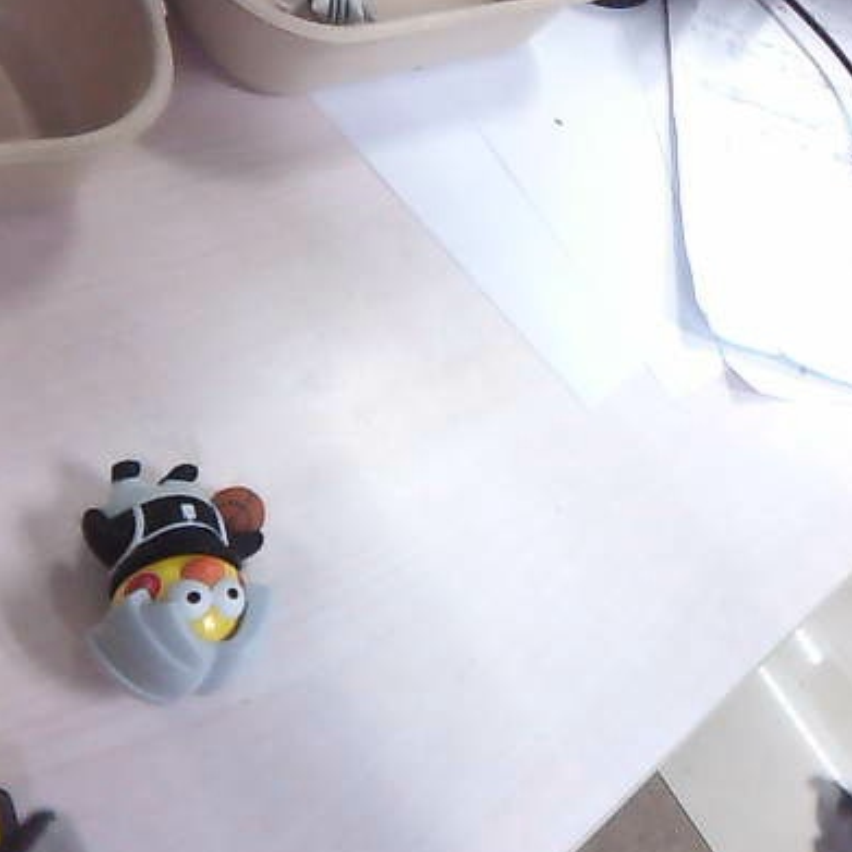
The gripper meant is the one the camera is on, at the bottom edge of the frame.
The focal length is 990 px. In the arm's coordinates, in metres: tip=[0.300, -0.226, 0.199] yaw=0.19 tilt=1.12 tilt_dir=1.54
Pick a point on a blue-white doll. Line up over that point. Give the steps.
Blue-white doll: at (179, 585)
Going straight down, the gripper lands: below the picture
Offset right in the picture ≈ -0.019 m
Offset up in the picture ≈ 0.073 m
Picture right, in the arm's axes = (cos(yaw), sin(yaw)) = (cos(0.19), sin(0.19)) = (0.982, 0.189)
Picture up, in the arm's axes = (-sin(yaw), cos(yaw)) = (-0.189, 0.982)
Move = offset right * picture right + offset up * picture up = -0.019 * (0.982, 0.189) + 0.073 * (-0.189, 0.982) = (-0.032, 0.068) m
New position = tip + move = (0.300, -0.226) + (-0.032, 0.068) = (0.268, -0.158) m
Length of the move = sqrt((-0.032)^2 + 0.068^2) = 0.075 m
Already lined up (within 0.02 m)? 0.075 >= 0.02, so no
